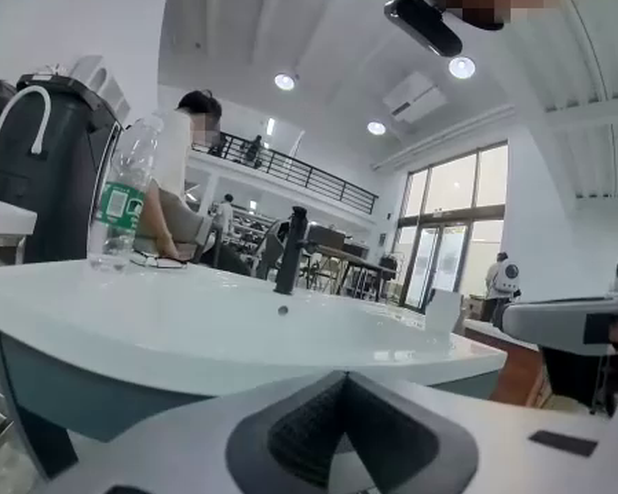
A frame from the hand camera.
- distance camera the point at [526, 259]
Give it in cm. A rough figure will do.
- Close to 226 cm.
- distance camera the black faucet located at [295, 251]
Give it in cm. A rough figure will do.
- Close to 46 cm.
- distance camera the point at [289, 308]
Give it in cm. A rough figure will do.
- Close to 31 cm.
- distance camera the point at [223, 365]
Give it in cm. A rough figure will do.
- Close to 12 cm.
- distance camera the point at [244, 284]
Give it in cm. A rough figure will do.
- Close to 42 cm.
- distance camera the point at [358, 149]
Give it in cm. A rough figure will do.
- Close to 657 cm.
